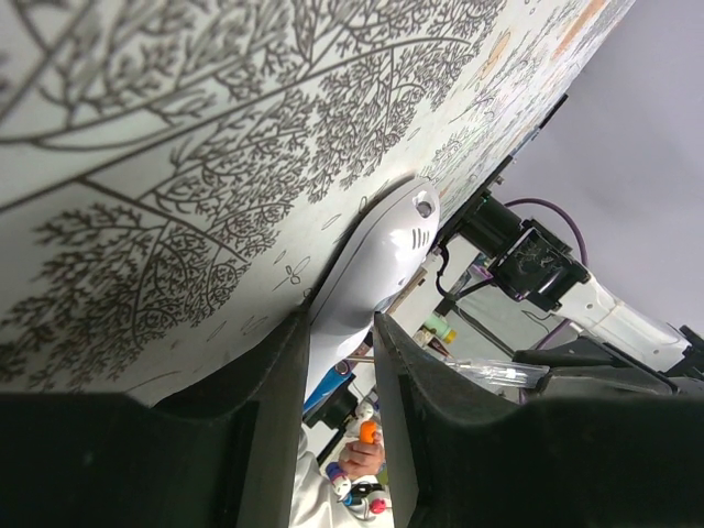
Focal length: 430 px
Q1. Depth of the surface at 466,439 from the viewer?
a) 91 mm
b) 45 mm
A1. b

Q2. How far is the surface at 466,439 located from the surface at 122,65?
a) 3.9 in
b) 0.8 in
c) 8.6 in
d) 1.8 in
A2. d

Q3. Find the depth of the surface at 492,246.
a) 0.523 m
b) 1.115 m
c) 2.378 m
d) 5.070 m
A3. a

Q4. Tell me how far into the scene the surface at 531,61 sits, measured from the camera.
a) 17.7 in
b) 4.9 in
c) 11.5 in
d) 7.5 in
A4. d

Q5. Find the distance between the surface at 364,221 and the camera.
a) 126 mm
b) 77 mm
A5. a

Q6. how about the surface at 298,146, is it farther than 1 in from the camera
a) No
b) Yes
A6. b

